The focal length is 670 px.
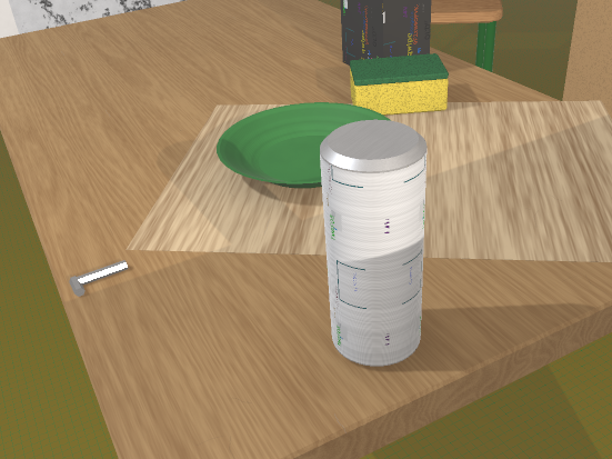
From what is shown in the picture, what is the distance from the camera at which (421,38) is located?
74.4 centimetres

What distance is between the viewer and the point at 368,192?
31.9 cm

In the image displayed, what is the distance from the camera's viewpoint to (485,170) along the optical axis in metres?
0.569

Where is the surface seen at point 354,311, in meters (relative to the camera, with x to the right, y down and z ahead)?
(0.027, 0.045, 0.363)

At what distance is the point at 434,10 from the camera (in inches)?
74.57

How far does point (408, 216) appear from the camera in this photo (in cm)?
33.1

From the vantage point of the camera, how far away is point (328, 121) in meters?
0.647

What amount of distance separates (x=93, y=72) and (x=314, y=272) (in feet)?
1.730

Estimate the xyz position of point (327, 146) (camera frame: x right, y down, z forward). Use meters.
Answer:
(0.010, -0.041, 0.330)

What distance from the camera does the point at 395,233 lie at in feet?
1.093

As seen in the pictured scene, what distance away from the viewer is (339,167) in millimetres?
319

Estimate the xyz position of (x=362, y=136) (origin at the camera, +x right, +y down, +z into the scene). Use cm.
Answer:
(2.8, -4.7, 33.5)

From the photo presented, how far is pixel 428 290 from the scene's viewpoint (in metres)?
0.441

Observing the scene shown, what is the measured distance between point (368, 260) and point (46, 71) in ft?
2.237
